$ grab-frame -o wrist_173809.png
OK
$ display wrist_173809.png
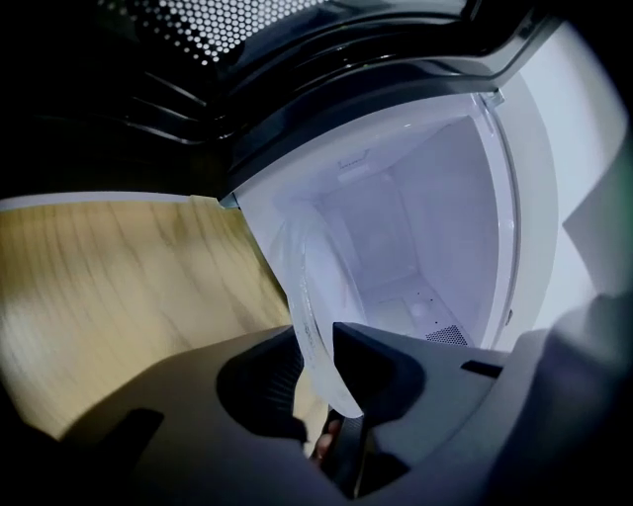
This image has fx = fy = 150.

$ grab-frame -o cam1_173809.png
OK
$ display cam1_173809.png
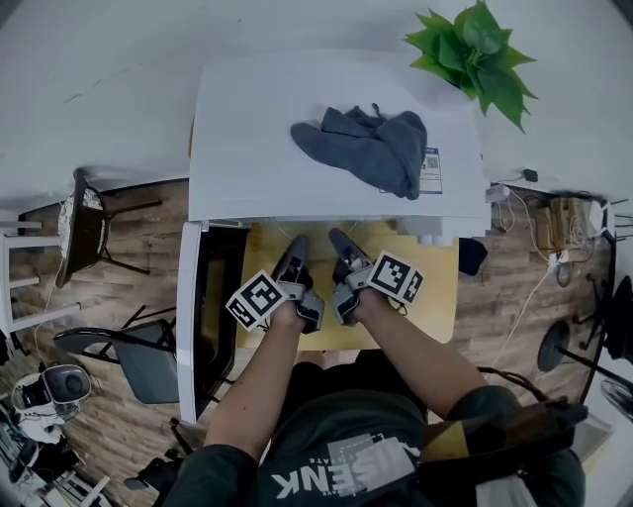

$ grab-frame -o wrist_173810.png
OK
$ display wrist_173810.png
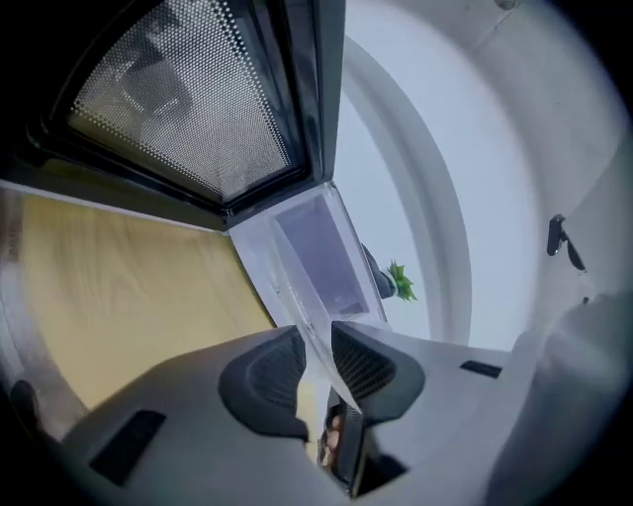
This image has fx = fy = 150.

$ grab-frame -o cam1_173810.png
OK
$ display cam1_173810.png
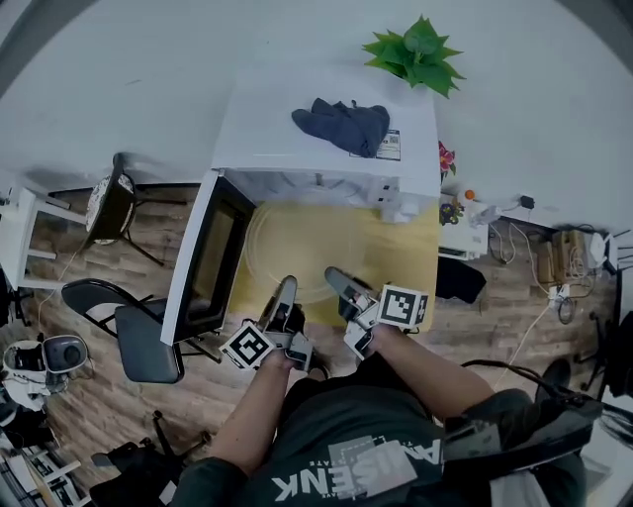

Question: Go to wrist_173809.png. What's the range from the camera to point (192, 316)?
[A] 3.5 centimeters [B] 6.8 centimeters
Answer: [B]

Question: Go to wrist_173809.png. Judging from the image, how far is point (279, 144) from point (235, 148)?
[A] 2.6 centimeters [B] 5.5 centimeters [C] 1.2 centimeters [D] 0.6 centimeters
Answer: [A]

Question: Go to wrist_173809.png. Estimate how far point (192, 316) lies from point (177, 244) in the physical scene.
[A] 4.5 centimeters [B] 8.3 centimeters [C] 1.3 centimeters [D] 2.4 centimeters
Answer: [A]

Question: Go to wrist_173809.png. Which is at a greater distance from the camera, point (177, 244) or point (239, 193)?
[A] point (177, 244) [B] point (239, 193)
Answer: [B]

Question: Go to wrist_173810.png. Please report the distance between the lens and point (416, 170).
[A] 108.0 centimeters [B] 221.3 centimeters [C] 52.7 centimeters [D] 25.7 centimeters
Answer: [C]

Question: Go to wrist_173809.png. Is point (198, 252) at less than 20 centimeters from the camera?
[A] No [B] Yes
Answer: [B]

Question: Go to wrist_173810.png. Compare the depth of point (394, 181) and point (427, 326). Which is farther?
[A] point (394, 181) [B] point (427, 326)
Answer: [B]

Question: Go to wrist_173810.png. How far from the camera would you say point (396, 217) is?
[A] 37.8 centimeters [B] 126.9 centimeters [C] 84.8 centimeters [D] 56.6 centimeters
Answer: [D]

